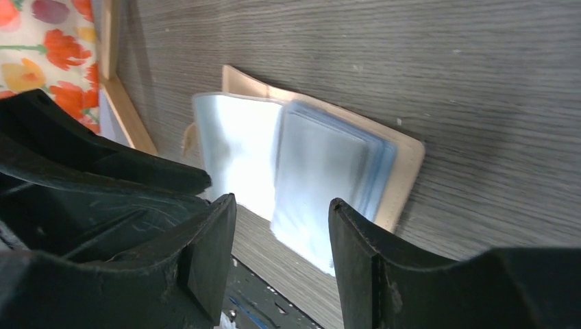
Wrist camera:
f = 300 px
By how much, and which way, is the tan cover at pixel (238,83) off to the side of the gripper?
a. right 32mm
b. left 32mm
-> b
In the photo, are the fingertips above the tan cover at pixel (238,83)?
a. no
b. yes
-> a
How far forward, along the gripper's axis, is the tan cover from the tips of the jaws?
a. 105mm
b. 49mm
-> a
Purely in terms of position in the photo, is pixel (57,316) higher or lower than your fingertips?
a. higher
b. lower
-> b
